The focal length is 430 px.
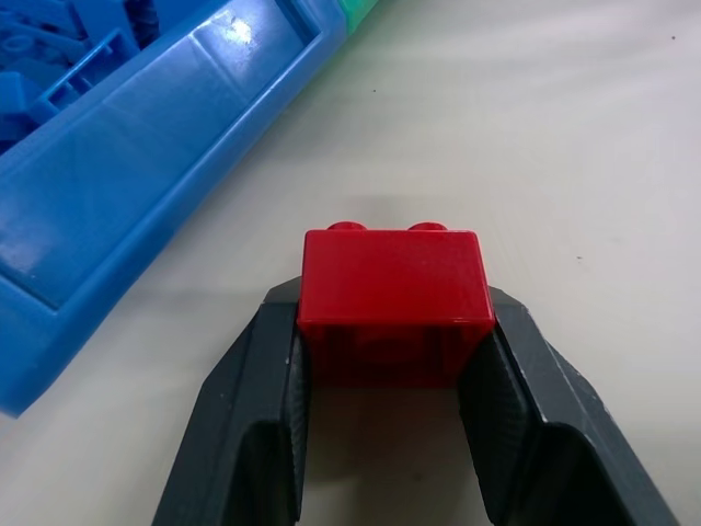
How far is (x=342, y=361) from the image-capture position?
3.20 inches

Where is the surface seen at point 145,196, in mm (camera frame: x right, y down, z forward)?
(-37, -12, 78)

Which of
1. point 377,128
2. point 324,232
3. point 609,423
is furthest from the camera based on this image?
point 377,128

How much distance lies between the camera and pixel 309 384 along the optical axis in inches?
3.30

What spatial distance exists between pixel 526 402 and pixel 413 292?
0.079 ft

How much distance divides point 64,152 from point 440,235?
0.220 feet

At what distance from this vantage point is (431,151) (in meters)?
0.133

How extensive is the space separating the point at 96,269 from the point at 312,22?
7.9 centimetres

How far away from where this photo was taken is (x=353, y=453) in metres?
0.082

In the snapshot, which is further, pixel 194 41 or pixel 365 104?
pixel 365 104

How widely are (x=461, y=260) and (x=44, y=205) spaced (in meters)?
0.070

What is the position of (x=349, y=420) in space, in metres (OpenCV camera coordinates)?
(0.000, 0.030, 0.084)

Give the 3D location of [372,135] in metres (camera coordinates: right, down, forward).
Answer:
(0.007, -0.041, 0.137)

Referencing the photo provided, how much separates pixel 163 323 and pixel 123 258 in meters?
0.027

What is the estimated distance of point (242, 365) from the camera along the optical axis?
6.7cm

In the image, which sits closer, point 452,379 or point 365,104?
point 452,379

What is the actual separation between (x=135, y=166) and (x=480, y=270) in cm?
6.5

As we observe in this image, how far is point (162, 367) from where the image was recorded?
91 millimetres

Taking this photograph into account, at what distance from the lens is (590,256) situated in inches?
4.34

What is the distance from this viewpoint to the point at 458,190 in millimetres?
124

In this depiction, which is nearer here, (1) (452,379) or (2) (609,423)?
(2) (609,423)

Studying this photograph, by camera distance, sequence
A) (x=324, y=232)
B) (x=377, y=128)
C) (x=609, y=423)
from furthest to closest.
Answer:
1. (x=377, y=128)
2. (x=324, y=232)
3. (x=609, y=423)

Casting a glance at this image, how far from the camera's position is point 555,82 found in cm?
15.3
